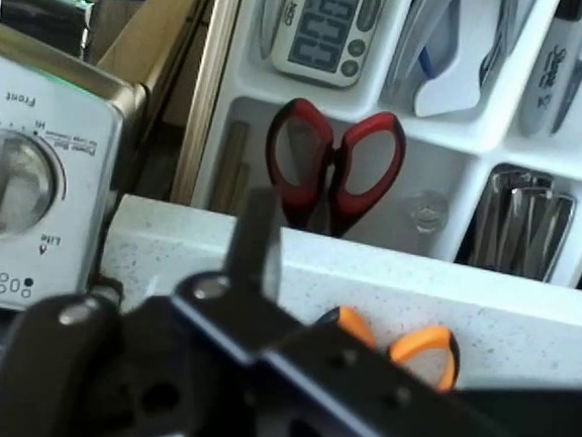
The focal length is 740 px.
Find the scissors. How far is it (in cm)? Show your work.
Position in the image: (297, 121)
Edges: (266, 159), (394, 179)
Apparent size = √((394 − 266)² + (179 − 159)²) = 130 px
Real size ≈ 9.0 cm
Distance = focal length × real size / apparent size = 740 × 9.0 / 130 = 51.2 cm
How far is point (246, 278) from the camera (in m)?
0.122
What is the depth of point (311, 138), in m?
0.500
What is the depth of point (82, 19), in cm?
48.0
